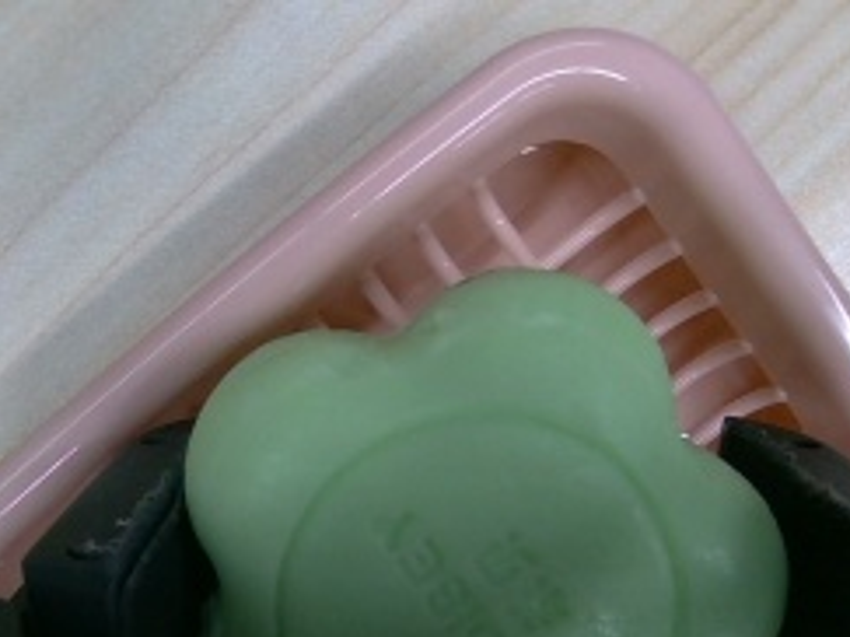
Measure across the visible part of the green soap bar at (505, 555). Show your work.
Physical size ≈ 5.7 cm
Edges: (216, 561), (782, 550)
Apparent size = √((782 − 216)² + (561 − 550)²) = 566 px
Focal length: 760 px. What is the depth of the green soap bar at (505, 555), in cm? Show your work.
Distance = focal length × physical size ÷ apparent size = 760 × 5.7 ÷ 566 = 7.7 cm
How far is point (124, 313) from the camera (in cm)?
12.3
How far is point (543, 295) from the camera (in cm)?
7.4
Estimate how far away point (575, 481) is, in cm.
7.0
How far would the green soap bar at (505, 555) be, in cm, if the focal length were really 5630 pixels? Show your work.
Distance = focal length × physical size ÷ apparent size = 5630 × 5.7 ÷ 566 = 56.7 cm
